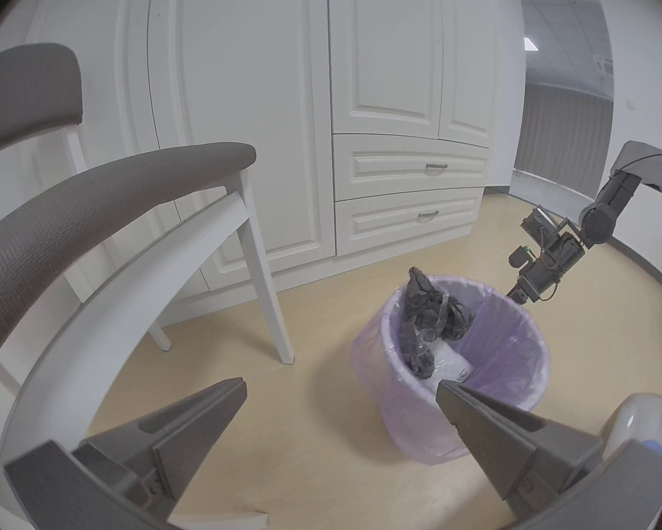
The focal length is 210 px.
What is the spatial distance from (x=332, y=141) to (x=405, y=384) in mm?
546

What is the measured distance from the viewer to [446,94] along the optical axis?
540 mm

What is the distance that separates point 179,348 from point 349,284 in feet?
1.825

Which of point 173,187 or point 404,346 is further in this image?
point 404,346

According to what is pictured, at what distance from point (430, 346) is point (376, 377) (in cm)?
9.0

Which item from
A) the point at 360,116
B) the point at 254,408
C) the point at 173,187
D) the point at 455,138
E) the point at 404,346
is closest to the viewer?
the point at 173,187

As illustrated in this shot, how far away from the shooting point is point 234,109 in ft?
1.239

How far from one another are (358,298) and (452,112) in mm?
727

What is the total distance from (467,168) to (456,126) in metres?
0.193

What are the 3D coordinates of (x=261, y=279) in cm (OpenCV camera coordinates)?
(-10.9, 2.2, 32.4)

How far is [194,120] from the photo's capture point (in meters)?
0.354

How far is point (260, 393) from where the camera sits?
15.56 inches

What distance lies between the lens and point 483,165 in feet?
2.515

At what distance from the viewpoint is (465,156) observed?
70.0cm

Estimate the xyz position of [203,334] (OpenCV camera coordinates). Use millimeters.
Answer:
(-367, 194, 535)

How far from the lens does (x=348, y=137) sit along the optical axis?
1.678 feet

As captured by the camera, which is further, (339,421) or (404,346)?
(339,421)

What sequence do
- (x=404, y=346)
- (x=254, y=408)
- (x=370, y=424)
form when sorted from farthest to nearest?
(x=254, y=408)
(x=370, y=424)
(x=404, y=346)

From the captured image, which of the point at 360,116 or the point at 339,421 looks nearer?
the point at 339,421

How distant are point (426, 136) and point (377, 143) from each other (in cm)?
20.2

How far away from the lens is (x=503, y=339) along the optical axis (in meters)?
0.252

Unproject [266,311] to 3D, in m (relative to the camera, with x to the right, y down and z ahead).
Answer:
(-0.115, 0.082, 0.362)

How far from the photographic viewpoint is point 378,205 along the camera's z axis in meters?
0.658
